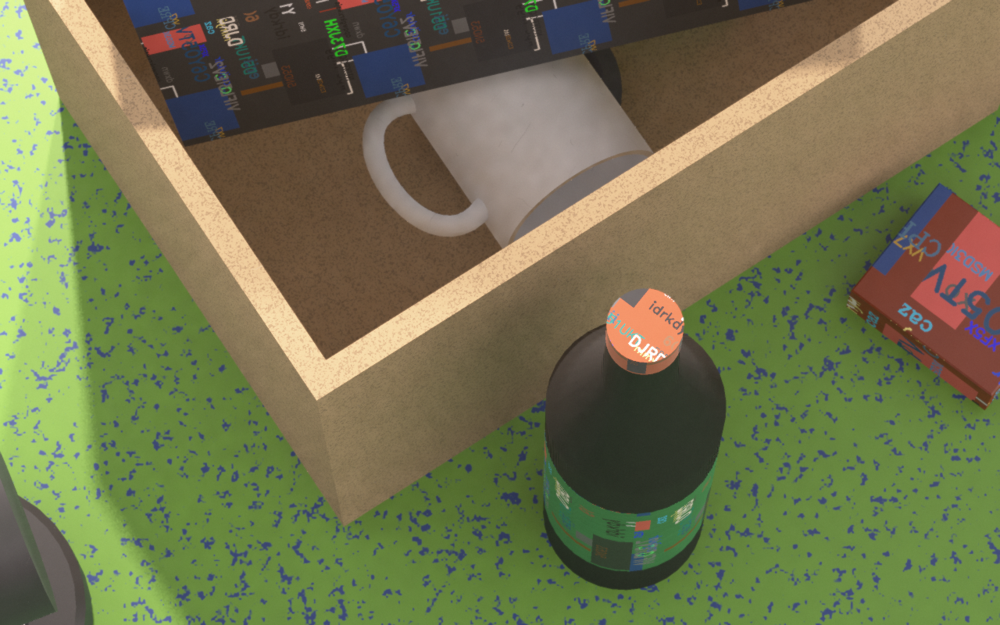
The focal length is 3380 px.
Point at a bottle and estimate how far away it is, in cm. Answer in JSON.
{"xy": [631, 444], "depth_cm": 138.3}
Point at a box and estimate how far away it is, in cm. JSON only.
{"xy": [941, 294], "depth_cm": 159.9}
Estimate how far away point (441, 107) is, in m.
1.553
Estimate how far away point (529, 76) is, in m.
1.540
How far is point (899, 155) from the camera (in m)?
1.617
